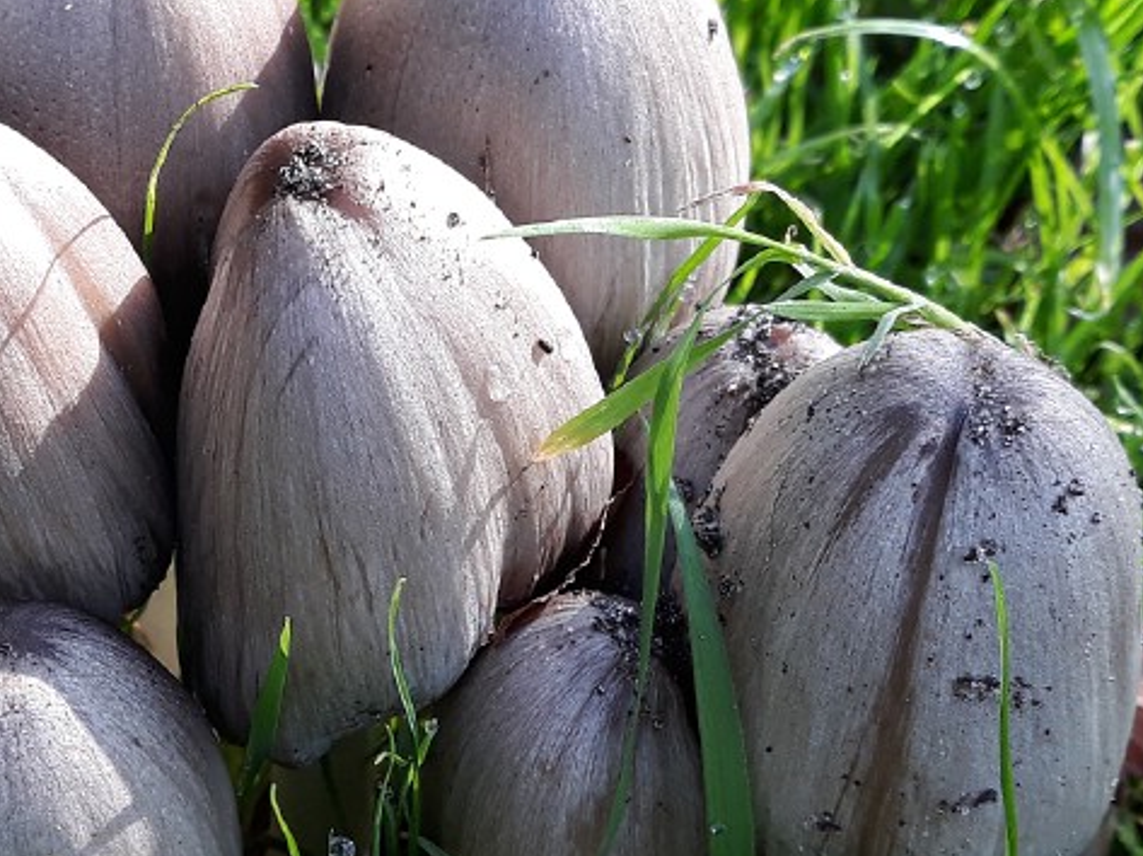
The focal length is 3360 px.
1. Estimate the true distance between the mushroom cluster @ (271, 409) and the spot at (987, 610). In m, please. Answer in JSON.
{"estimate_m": 0.061}
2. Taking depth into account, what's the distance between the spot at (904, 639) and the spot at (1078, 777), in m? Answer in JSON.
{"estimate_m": 0.022}
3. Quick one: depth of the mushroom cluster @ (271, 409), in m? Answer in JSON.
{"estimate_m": 0.277}
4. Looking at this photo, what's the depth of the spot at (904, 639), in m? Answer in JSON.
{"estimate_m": 0.275}
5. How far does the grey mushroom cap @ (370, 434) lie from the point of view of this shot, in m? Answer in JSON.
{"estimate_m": 0.276}
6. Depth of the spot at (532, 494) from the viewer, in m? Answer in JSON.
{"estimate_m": 0.290}
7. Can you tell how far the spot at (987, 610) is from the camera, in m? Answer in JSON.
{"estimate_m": 0.274}
